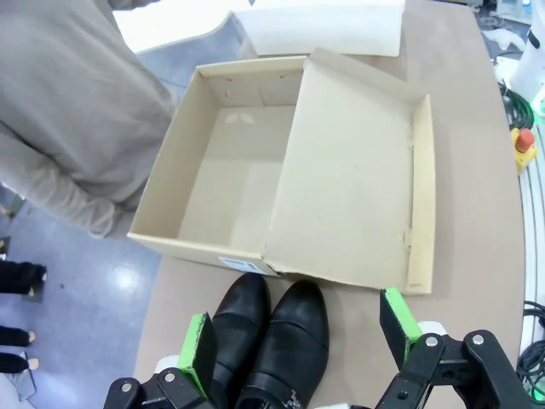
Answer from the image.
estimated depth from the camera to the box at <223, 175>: 55.7 centimeters
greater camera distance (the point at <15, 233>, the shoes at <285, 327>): The point at <15, 233>
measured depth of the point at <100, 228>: 61.0 centimeters
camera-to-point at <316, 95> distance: 43.2 centimeters
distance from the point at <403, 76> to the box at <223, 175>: 40.6 centimeters
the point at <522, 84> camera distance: 54.6 centimeters
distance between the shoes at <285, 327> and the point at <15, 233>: 298.6 centimeters
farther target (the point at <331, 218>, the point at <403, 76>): The point at <403, 76>
